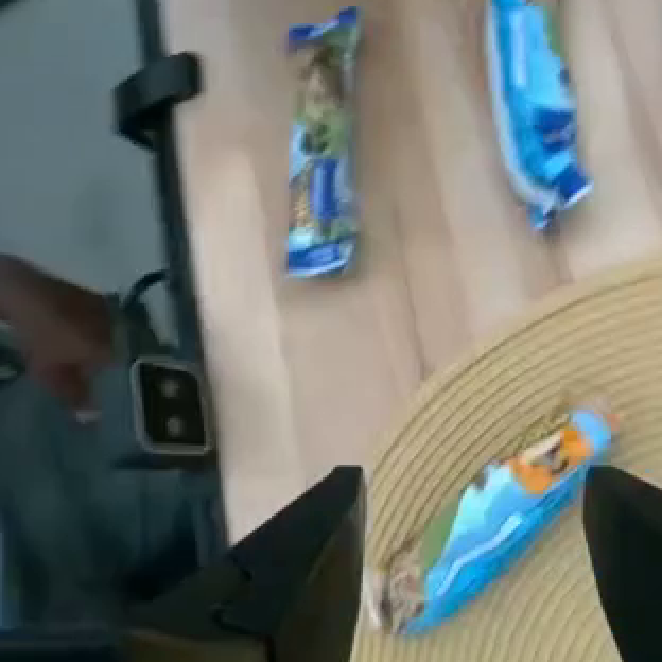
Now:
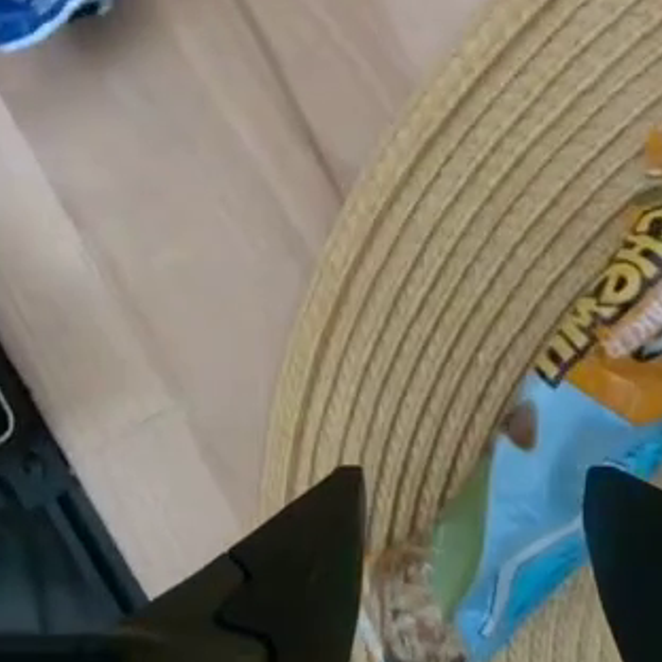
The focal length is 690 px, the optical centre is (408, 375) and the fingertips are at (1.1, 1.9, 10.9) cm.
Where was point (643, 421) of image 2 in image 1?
[532, 493]
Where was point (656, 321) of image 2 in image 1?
[543, 450]
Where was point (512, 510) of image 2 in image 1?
[465, 525]
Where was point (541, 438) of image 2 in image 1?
[486, 490]
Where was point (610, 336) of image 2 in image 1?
[524, 452]
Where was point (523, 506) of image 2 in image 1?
[471, 524]
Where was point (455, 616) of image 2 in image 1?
[425, 577]
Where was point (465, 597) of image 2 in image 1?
[433, 568]
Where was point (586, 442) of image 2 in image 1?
[504, 498]
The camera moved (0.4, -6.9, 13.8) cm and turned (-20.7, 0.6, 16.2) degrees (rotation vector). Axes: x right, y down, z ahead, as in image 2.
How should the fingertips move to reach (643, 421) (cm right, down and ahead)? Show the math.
Match in image 1: (532, 493)
Lens distortion: small
With the camera's turn undone = (532, 493) rotated by (20.7, -0.6, -16.2) degrees = (519, 205)
Parallax in y = 205 - 421 = -216 px
Pixels from centre = 205 - 375 = -170 px
Depth = (focal length × move down - pixels from centre × move ahead) / parallax = (690 × (-6.9) - (-170) × 13.8) / (-216) = (-4761 - (-2346)) / (-216) = -2415 / (-216) = 11.2 cm
Right of the camera = (x - centre x) × depth / focal length = (643 - 408) × 11.2 / 690 = 3.8 cm
Down from the camera = (y - centre y) × depth / focal length = (421 - 375) × 11.2 / 690 = 0.7 cm
From the fingertips = (right, down, depth) - fingertips = (3.8, 0.7, 11.2) - (1.1, 1.9, 10.9) = (2.7, -1.2, 0.3) cm
Would the fingertips close on that exact spot? maybe
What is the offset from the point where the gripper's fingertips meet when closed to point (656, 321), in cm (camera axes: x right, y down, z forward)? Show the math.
Match in image 1: (543, 450)
Lens distortion: small
With the camera's turn undone = (543, 450) rotated by (20.7, -0.6, -16.2) degrees = (520, 158)
Parallax in y = 158 - 321 = -163 px
Pixels from centre = 158 - 375 = -217 px
Depth = (focal length × move down - pixels from centre × move ahead) / parallax = (690 × (-6.9) - (-217) × 13.8) / (-163) = (-4761 - (-2994.6)) / (-163) = -1766.4 / (-163) = 10.8 cm
Right of the camera = (x - centre x) × depth / focal length = (656 - 408) × 10.8 / 690 = 3.9 cm
Down from the camera = (y - centre y) × depth / focal length = (321 - 375) × 10.8 / 690 = -0.8 cm
From the fingertips = (right, down, depth) - fingertips = (3.9, -0.8, 10.8) - (1.1, 1.9, 10.9) = (2.8, -2.7, -0.1) cm
Would the fingertips close on that exact spot? no
